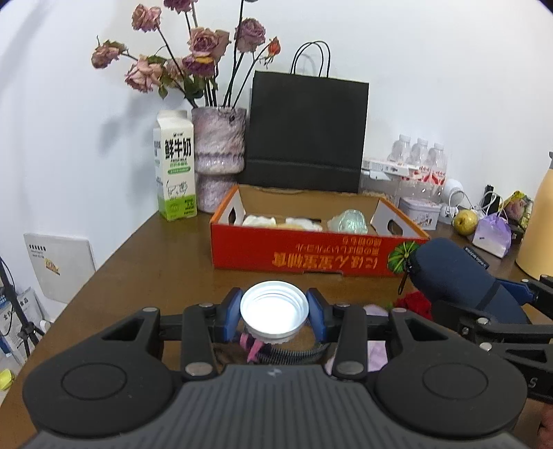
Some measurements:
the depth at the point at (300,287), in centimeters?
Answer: Maybe 33.6 cm.
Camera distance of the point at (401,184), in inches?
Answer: Estimated at 24.5 in.
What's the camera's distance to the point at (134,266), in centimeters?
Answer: Its depth is about 35.0 cm.
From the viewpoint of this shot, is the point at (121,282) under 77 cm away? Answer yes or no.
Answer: Yes.
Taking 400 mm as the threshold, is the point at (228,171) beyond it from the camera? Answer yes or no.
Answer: Yes.
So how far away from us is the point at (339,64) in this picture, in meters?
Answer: About 0.549 m from the camera.
